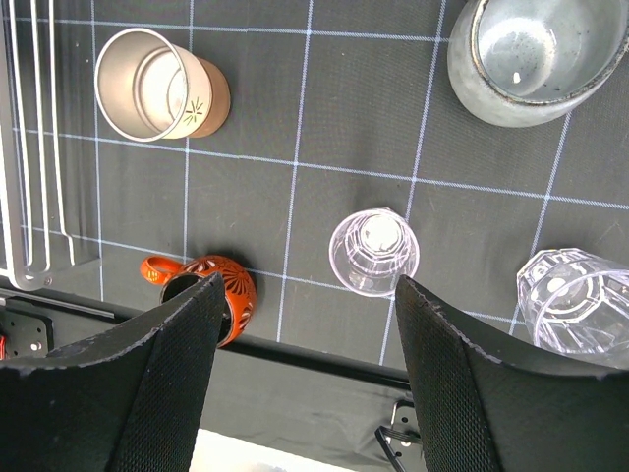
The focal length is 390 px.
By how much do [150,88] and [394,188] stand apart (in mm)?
227

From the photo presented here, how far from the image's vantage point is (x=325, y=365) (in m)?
0.39

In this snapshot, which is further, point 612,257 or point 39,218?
point 39,218

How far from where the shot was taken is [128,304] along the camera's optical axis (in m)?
0.43

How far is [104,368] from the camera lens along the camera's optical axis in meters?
0.06

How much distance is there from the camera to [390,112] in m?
0.32

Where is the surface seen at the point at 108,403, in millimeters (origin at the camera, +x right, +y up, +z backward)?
(-35, -28, -64)

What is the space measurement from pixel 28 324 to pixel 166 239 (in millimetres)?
229

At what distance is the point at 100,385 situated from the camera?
0.204 feet

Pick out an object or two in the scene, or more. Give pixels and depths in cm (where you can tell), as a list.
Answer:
- small clear cup (372, 252)
- orange mug (236, 284): 34.0 cm
- larger clear cup (580, 299)
- grey cup (536, 58): 28.0 cm
- steel cup (158, 85): 33.5 cm

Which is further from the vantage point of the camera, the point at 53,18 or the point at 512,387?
the point at 53,18

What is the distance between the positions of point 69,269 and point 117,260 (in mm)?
46

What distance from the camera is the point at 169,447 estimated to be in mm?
92

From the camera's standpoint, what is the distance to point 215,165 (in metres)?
0.36

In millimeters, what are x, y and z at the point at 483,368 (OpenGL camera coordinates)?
(31, -25, -72)

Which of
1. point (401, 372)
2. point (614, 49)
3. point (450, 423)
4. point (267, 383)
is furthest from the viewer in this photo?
point (267, 383)

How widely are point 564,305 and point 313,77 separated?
0.28 metres

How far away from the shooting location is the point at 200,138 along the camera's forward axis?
36.2cm
